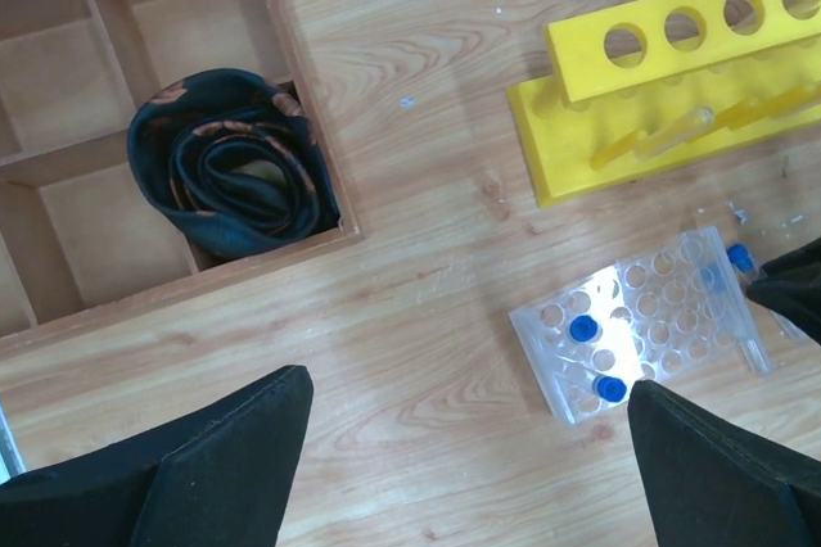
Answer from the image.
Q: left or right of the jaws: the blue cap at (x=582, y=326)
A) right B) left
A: A) right
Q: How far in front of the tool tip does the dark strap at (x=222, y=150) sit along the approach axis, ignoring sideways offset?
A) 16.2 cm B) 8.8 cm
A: A) 16.2 cm
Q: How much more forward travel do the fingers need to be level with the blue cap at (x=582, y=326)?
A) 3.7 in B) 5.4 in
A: A) 3.7 in
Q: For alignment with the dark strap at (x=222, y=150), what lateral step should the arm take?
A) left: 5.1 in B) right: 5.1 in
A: A) left: 5.1 in
